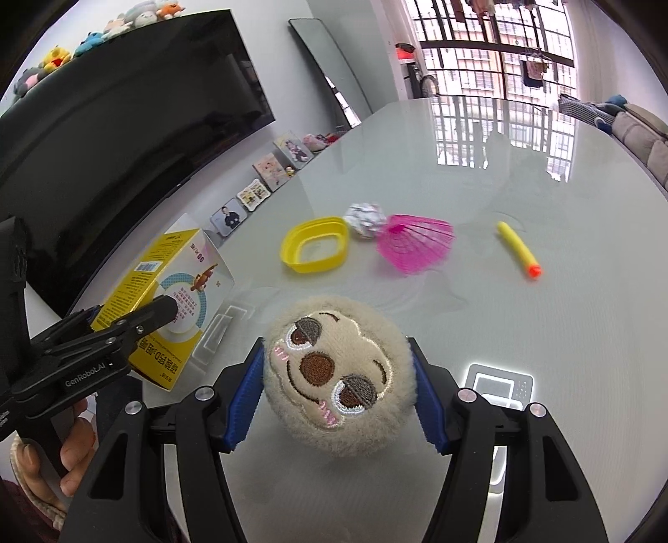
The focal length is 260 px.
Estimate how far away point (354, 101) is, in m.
1.731
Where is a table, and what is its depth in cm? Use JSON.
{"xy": [542, 334], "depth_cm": 14.7}
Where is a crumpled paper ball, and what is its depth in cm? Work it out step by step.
Position in the image: (365, 217)
Edge pixels: (354, 231), (376, 204)
Apparent size = sqrt((376 - 354)**2 + (231 - 204)**2) = 35 px
True size ~ 3.7 cm
Distance from the camera = focal length * true size / apparent size = 260 * 3.7 / 35 = 27.5 cm
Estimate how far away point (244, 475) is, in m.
0.142
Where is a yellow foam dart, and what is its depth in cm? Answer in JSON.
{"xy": [518, 248], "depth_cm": 19.1}
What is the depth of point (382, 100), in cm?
175.0
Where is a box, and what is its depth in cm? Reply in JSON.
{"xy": [168, 275], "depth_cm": 15.6}
